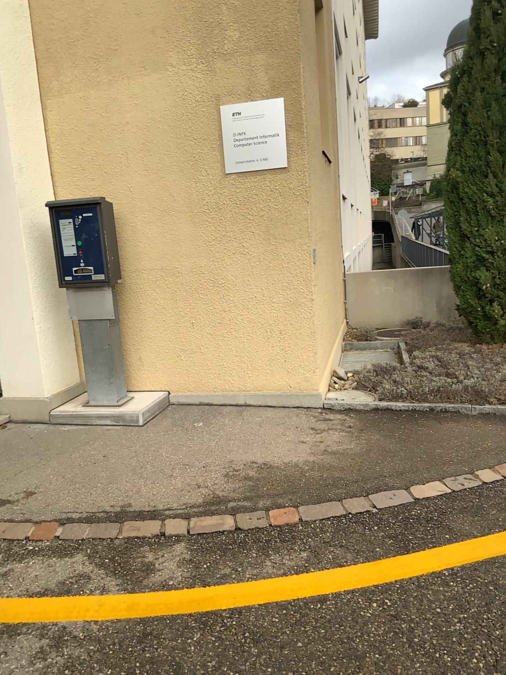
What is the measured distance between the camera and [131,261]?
4758mm

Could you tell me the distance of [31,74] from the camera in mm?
4512

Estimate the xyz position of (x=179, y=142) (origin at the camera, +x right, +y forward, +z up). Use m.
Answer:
(-0.58, 4.50, 1.51)

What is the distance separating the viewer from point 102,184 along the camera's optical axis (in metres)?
4.70

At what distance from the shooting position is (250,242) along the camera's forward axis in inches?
178

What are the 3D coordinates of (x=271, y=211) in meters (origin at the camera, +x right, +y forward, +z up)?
(0.16, 4.46, 0.95)

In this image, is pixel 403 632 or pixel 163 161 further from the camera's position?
pixel 163 161

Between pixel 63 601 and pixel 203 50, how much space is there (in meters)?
3.88

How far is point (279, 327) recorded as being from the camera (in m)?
4.61

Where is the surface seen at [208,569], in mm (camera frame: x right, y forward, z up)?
(-200, 2561, -1094)

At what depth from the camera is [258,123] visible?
4332mm

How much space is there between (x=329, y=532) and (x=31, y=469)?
2048 millimetres

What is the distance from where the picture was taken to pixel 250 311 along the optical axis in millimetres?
4629

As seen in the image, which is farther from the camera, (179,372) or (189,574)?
(179,372)

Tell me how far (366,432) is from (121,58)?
138 inches

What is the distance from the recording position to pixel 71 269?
4.42 meters

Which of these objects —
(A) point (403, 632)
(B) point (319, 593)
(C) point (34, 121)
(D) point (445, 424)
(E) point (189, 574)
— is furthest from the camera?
(C) point (34, 121)

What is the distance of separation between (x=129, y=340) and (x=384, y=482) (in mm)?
2553

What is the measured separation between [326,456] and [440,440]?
2.68 ft

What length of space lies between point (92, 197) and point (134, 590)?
3.29 m

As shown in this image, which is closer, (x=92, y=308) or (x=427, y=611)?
(x=427, y=611)

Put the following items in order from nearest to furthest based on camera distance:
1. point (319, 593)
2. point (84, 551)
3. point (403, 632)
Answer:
point (403, 632) → point (319, 593) → point (84, 551)

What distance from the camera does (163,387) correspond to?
16.1 feet
